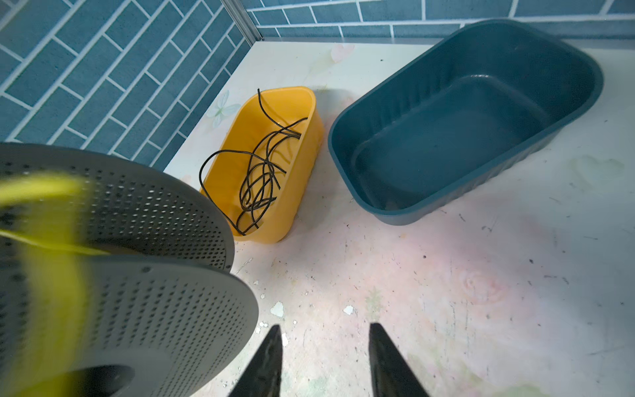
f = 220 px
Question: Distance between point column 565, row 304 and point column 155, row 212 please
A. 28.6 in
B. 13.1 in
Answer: B. 13.1 in

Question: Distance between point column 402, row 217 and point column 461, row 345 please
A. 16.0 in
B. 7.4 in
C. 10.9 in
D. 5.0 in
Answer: D. 5.0 in

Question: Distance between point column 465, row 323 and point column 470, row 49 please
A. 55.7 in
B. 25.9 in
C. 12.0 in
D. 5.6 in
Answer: C. 12.0 in

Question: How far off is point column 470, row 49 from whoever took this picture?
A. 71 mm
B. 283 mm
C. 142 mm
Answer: B. 283 mm

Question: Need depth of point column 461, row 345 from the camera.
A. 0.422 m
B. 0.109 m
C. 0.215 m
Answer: C. 0.215 m

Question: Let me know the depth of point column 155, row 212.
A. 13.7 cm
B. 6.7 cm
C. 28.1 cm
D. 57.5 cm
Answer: A. 13.7 cm

